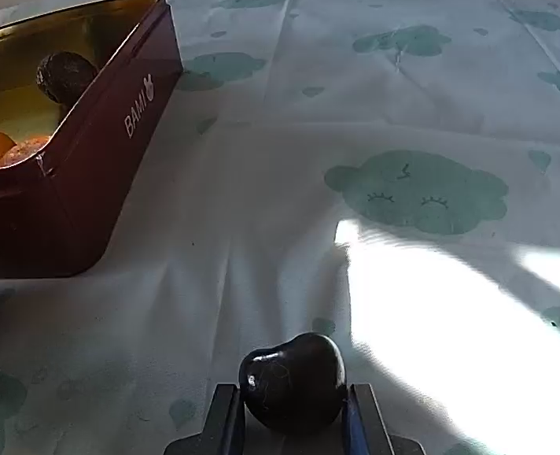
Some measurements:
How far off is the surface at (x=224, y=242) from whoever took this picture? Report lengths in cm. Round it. 17 cm
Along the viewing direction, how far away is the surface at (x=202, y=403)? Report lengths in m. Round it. 0.13 m
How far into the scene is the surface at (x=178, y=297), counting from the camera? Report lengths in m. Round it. 0.16 m
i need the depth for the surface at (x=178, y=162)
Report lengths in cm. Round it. 21 cm
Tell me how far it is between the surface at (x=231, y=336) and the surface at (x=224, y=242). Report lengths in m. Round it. 0.04 m
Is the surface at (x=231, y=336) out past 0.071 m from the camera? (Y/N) Y
